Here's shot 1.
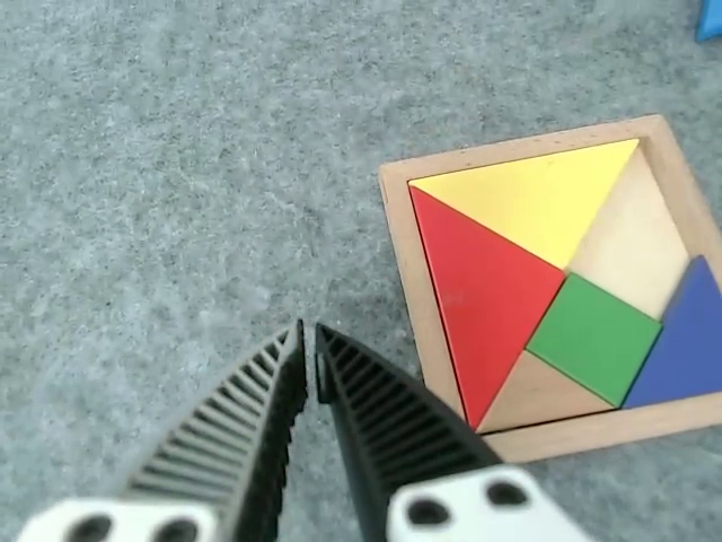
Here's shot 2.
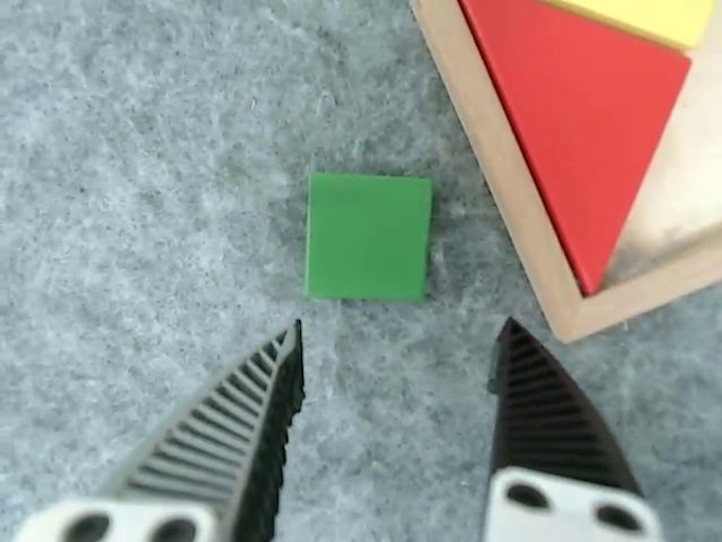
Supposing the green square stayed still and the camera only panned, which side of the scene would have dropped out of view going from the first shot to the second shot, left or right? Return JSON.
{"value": "left"}
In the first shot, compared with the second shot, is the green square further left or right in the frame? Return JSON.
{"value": "right"}
